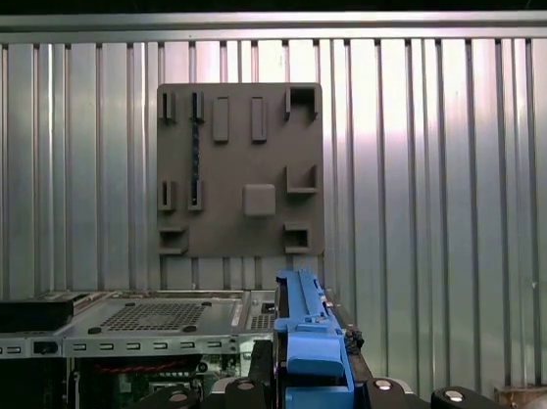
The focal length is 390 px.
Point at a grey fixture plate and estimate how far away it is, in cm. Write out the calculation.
Pixel: (241, 154)
Opposite edges: (239, 84), (241, 255)
Span in pixels = sqrt((241 - 239)**2 + (255 - 84)**2) = 171 px
True span ~ 21.3 cm
Distance from the camera = focal length * true span / span in pixels = 390 * 21.3 / 171 = 48.6 cm
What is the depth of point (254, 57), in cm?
49.5
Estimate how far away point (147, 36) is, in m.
0.490
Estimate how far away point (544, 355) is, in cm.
49.5
